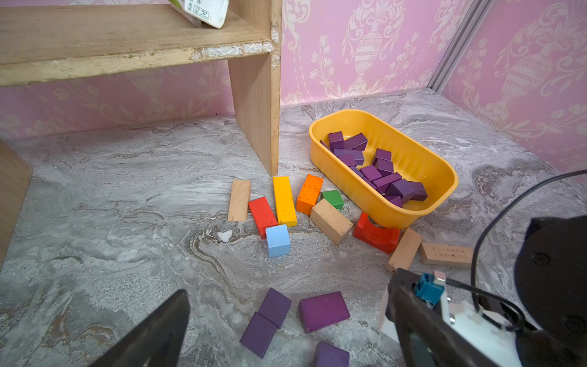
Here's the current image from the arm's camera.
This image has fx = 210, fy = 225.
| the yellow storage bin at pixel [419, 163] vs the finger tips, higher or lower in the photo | Higher. |
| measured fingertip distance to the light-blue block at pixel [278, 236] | 0.190 meters. |
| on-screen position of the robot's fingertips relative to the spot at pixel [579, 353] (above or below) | Above. |
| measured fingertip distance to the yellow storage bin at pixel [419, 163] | 0.387 meters. |
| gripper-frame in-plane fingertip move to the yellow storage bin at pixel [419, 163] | 0.241 meters right, 0.062 meters down. |
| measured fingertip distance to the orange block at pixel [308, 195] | 0.241 meters. |
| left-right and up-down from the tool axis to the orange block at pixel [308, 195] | 0.028 meters right, 0.083 meters down. |
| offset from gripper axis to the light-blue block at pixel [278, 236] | 0.018 meters left, 0.105 meters down. |
